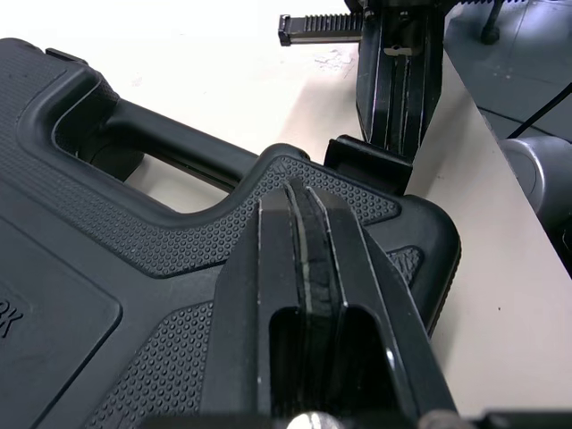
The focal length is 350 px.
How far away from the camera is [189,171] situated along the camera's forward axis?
165 mm

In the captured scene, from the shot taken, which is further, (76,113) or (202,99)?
(202,99)

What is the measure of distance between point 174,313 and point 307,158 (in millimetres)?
67

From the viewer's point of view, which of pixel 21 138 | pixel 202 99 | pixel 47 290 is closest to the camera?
pixel 47 290

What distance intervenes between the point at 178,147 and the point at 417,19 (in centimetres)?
11.7

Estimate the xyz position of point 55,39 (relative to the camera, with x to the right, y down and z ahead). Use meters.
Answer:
(-0.195, -0.148, 0.294)

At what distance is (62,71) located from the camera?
15.2cm

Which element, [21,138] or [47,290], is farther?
[21,138]

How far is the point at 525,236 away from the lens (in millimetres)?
151

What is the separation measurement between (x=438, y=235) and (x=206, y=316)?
0.221 feet

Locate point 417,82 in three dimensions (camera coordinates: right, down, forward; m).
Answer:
(0.053, -0.053, 0.141)

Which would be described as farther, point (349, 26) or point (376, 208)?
point (349, 26)

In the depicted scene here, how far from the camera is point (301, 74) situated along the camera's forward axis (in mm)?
220

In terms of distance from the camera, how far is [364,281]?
0.061 m

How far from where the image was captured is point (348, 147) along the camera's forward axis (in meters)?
0.124

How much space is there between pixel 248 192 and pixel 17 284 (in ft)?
0.235

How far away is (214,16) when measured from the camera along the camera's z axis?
279 mm

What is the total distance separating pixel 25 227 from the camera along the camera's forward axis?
0.361 ft

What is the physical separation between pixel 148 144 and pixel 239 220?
0.086m

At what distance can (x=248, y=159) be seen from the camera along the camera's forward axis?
0.486ft

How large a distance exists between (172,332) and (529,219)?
0.518ft

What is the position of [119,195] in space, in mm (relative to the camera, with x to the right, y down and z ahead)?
(-55, -6, 115)

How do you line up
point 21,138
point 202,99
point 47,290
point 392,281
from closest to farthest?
point 392,281, point 47,290, point 21,138, point 202,99
